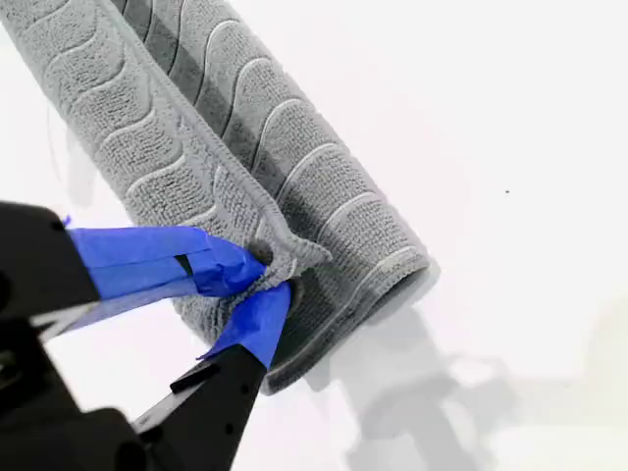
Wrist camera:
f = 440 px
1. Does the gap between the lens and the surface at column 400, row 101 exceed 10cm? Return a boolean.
true
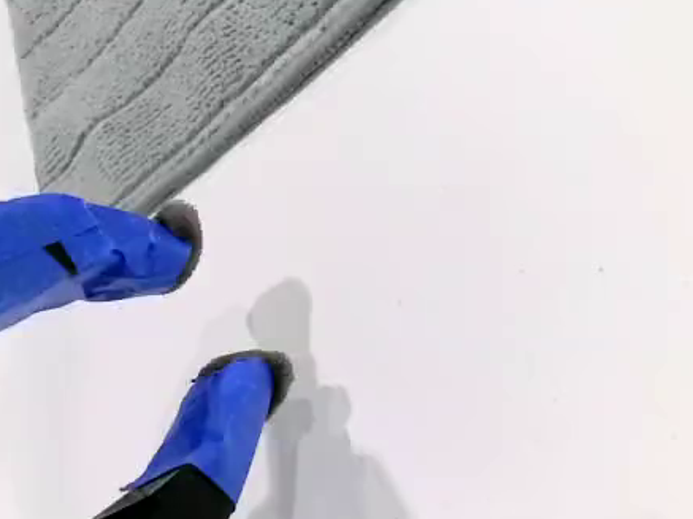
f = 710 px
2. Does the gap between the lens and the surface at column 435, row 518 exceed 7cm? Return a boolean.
true
